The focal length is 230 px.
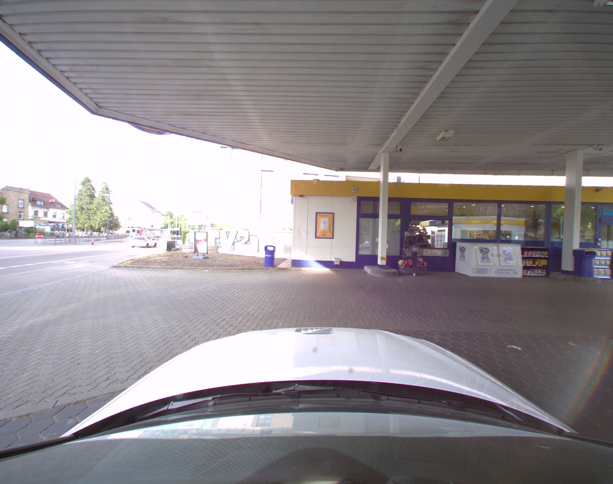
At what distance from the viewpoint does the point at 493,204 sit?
9811mm

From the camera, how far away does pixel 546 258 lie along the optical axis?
8.66m

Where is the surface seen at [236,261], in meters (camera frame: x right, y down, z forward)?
(-3.73, 1.05, 11.46)

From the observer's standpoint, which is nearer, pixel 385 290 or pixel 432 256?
pixel 385 290

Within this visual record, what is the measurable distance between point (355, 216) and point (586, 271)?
7.94m

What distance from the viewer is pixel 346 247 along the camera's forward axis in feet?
30.7

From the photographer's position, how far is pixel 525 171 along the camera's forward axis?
10.6 m

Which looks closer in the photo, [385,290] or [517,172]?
[385,290]

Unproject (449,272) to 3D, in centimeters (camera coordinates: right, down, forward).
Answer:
(541, 122, 897)

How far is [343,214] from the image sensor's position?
30.6 feet

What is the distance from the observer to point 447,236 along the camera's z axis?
359 inches

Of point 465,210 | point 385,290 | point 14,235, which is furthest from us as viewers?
point 14,235

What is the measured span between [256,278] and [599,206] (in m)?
13.5

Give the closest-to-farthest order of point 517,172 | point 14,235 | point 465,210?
point 517,172, point 465,210, point 14,235

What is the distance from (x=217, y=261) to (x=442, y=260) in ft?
33.3

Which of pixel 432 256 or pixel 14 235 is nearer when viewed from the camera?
pixel 432 256

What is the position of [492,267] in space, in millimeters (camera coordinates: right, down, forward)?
(6536, 946, 8229)

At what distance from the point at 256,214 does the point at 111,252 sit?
71.2 feet

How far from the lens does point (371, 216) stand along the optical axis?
9294mm

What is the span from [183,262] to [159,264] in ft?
3.31

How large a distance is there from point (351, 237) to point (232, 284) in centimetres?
488

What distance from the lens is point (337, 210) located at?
9.34 meters

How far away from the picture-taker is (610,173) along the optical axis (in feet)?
34.2
